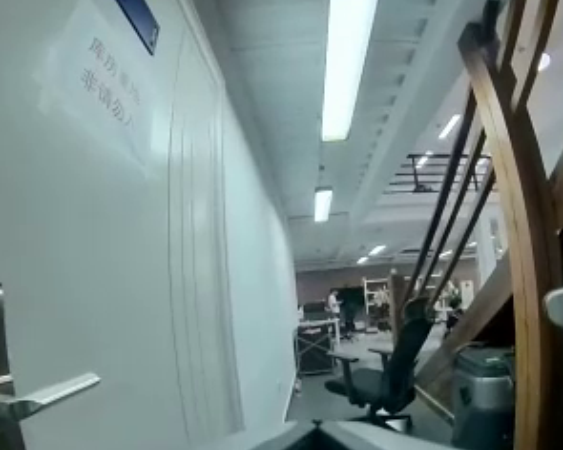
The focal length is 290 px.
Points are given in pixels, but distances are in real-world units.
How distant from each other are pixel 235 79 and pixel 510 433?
2.423 meters

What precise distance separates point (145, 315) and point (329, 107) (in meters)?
1.507

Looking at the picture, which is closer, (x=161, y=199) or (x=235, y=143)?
(x=161, y=199)

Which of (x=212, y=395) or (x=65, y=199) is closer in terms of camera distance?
(x=65, y=199)

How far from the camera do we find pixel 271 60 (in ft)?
5.599

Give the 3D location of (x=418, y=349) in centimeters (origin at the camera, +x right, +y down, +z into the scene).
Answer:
(84.8, 75.3, 153.4)

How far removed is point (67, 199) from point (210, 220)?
0.630 m

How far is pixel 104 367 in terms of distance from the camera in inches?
15.17

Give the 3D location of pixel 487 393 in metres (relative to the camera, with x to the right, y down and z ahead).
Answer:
(0.973, 0.765, 0.996)

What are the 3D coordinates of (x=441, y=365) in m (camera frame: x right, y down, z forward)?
(1.213, 1.031, 1.795)

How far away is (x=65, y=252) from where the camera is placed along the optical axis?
0.368 metres

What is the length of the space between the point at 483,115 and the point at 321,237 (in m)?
2.842

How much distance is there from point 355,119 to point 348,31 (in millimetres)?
1197

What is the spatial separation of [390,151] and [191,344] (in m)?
2.294

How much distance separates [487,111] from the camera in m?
1.049

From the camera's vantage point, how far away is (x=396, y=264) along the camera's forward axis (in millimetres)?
3911

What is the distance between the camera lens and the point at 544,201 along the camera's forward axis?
0.847 metres

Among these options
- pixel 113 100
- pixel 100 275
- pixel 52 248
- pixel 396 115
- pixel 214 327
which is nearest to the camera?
pixel 52 248

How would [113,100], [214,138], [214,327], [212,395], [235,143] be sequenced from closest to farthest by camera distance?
[113,100], [212,395], [214,327], [214,138], [235,143]

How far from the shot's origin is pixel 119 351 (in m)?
0.432

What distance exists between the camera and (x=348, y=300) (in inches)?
147.59

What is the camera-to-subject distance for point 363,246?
385.6 cm

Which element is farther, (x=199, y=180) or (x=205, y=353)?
(x=199, y=180)
